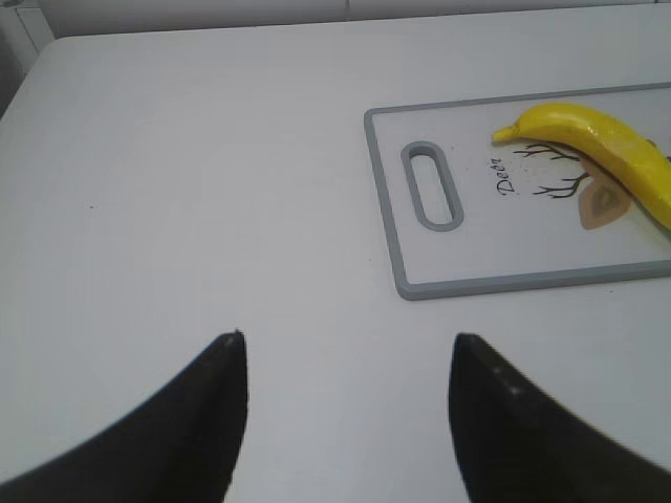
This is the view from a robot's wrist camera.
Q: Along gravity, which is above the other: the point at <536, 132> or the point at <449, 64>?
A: The point at <536, 132>
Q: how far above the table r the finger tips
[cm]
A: 21.9 centimeters
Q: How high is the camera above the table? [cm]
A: 33.2 centimeters
